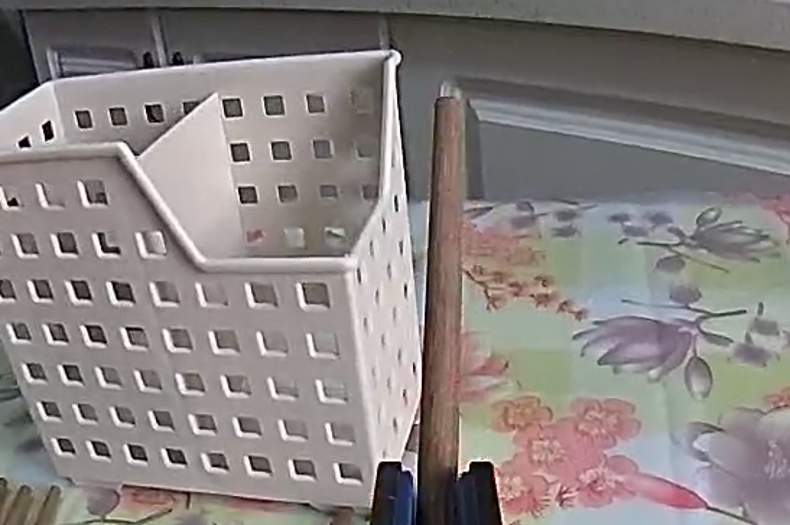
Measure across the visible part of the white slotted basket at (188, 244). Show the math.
Actual size ≈ 16.2 cm
Edges: (161, 70), (195, 491)
Apparent size = √((195 − 161)² + (491 − 70)²) = 422 px
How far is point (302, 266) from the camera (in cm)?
26.3
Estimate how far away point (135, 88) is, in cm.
33.1
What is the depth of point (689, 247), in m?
0.475
